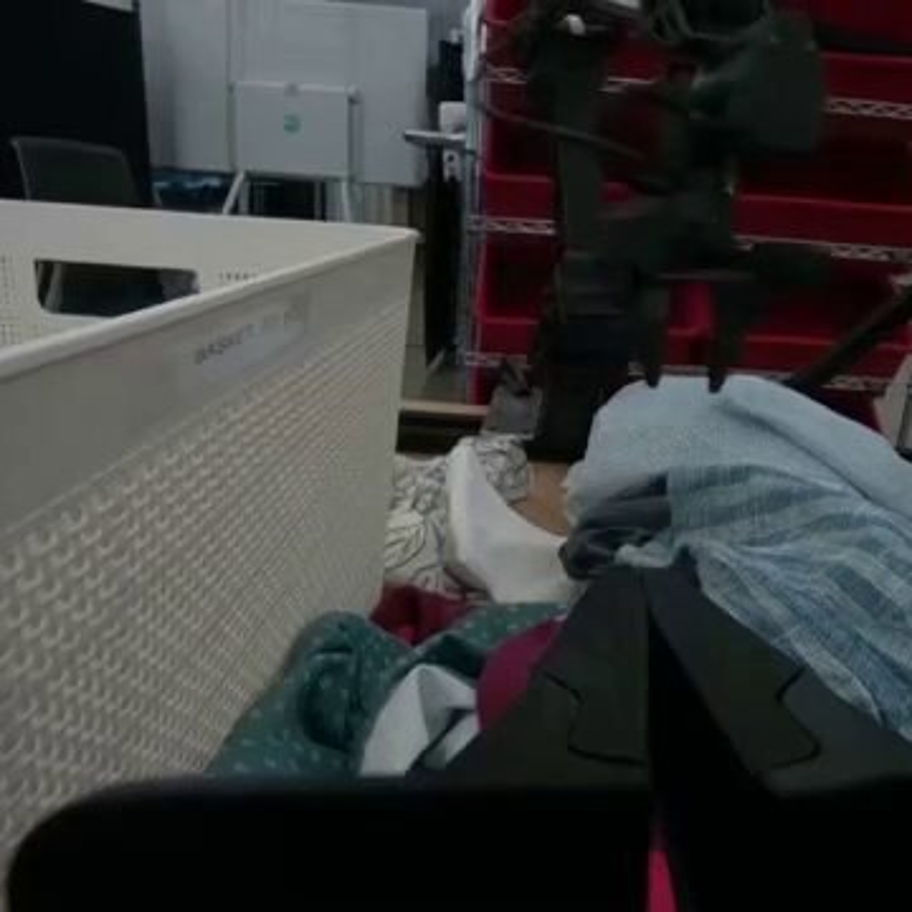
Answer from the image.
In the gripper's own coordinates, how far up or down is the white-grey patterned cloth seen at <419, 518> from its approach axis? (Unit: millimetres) down: 137 millimetres
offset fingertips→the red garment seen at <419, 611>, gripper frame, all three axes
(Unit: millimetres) left: 85 millimetres; down: 146 millimetres; forward: 248 millimetres
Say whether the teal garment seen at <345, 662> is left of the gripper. yep
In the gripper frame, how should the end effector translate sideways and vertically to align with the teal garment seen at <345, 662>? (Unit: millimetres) left: 84 millimetres; down: 95 millimetres
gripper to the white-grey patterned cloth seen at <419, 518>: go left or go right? left
